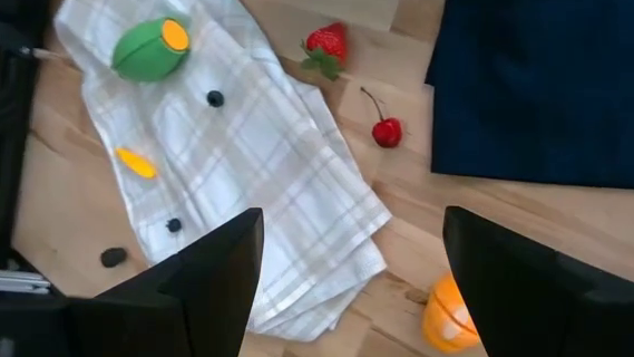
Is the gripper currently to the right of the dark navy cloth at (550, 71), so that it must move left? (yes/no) no
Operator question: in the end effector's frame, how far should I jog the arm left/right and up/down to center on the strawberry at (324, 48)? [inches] Go 0.4in left and 1.5in up.
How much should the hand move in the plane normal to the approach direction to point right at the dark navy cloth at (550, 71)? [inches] It's 5.2in right and 1.1in up.
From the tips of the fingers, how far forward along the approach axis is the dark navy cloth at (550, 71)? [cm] Around 13.7cm forward.
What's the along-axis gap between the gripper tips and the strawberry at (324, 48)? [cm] About 18.8cm.
